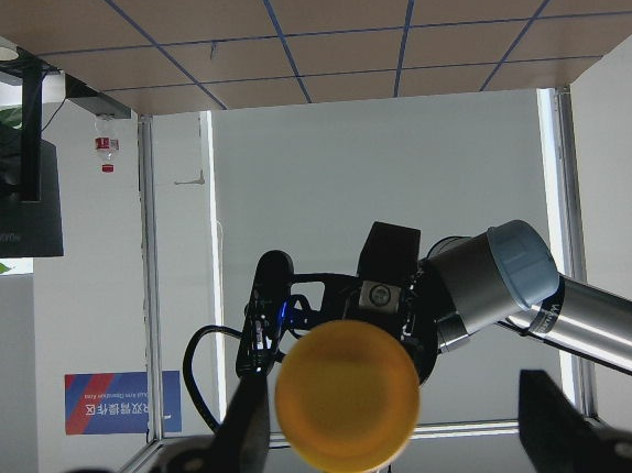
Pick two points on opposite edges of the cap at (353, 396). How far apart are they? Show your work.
True size: about 4.1 cm
Edges: (275, 396), (418, 396)
Size in pixels = 418 - 275 = 143 px
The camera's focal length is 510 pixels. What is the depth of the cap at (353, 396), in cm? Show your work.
Depth = focal length * true size / size in pixels = 510 * 4.1 / 143 = 14.6 cm
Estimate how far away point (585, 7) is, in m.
0.933
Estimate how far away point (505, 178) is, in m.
2.483
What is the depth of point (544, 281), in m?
0.435
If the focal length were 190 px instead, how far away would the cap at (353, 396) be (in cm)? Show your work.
Depth = focal length * true size / size in pixels = 190 * 4.1 / 143 = 5.4 cm
